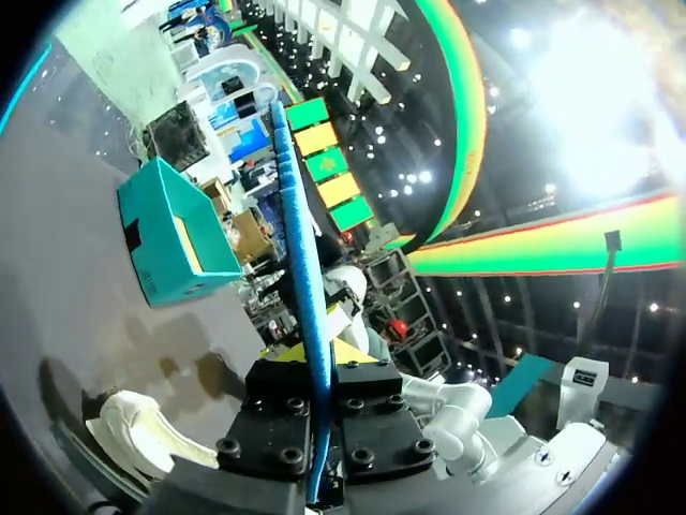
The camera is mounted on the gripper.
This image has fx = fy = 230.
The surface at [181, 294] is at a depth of 0.42 metres.
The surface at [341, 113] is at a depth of 6.43 metres.
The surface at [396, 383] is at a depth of 0.06 metres.
